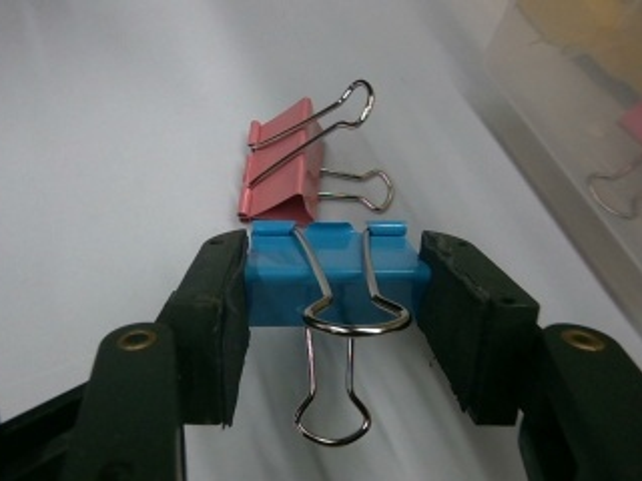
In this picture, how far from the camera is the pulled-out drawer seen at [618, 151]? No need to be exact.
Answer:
The z-distance from the camera to the pulled-out drawer seen at [618, 151] is 0.13 meters.
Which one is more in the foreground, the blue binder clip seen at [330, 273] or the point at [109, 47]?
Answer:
Comparing the blue binder clip seen at [330, 273] with the point at [109, 47], the nearer to the camera is the blue binder clip seen at [330, 273].
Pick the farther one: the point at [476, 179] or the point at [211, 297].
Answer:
Between the point at [211, 297] and the point at [476, 179], the one that lies farther from the camera is the point at [476, 179].
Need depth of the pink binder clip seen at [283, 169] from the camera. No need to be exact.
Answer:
From the viewpoint of this photo, the pink binder clip seen at [283, 169] is 0.14 meters away.
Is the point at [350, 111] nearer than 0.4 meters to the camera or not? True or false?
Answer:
true
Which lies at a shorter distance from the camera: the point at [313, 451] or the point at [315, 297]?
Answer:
Between the point at [313, 451] and the point at [315, 297], the one that comes first in depth is the point at [315, 297].
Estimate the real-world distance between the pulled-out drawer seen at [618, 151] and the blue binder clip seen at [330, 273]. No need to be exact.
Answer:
As the crow flies, the pulled-out drawer seen at [618, 151] to the blue binder clip seen at [330, 273] is 0.10 meters.
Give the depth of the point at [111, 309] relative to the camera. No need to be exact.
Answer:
Judging by eye, the point at [111, 309] is 0.13 meters from the camera.
